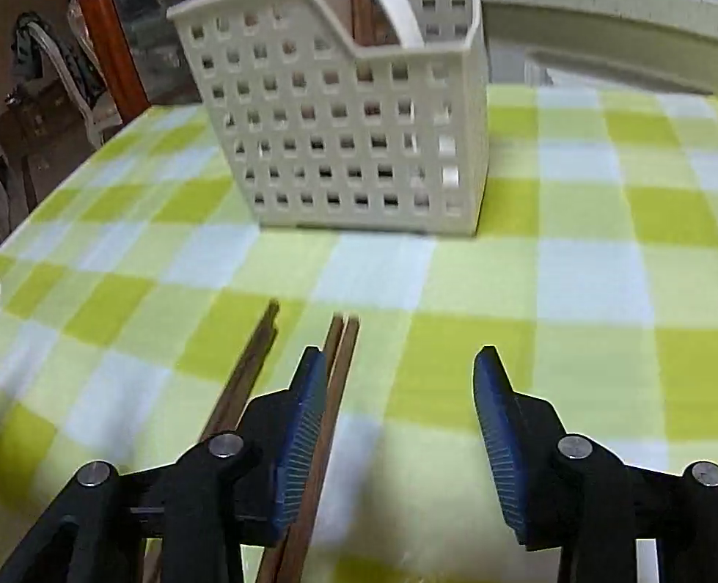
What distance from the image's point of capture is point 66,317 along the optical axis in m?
0.27

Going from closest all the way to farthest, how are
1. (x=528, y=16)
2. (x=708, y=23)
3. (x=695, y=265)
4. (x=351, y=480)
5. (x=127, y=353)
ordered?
(x=351, y=480), (x=695, y=265), (x=127, y=353), (x=708, y=23), (x=528, y=16)

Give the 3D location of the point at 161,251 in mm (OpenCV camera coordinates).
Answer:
(-141, -26, 301)

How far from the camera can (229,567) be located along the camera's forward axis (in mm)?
57

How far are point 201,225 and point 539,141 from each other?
0.25m

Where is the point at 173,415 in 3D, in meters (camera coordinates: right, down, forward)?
(-0.090, 0.061, 0.200)

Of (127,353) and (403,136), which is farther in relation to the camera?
(127,353)

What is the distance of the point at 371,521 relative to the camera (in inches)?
5.90

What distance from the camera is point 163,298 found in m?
0.26

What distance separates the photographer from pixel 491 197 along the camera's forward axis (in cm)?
26.4

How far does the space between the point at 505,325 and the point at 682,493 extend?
0.447 feet

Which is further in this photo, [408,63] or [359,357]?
[359,357]

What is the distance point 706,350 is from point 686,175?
149 millimetres

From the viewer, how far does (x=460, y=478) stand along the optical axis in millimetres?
154

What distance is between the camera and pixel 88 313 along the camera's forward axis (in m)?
0.27

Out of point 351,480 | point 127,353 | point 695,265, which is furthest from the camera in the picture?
point 127,353

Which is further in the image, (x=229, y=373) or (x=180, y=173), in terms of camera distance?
(x=180, y=173)

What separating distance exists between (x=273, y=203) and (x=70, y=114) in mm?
4760

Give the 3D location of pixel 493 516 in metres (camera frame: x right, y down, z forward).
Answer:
(0.045, 0.080, 0.141)

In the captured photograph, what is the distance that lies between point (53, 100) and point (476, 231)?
19.188 feet

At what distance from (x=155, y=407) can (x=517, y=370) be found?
171 millimetres

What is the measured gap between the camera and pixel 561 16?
0.40 meters

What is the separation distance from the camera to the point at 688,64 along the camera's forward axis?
0.33m
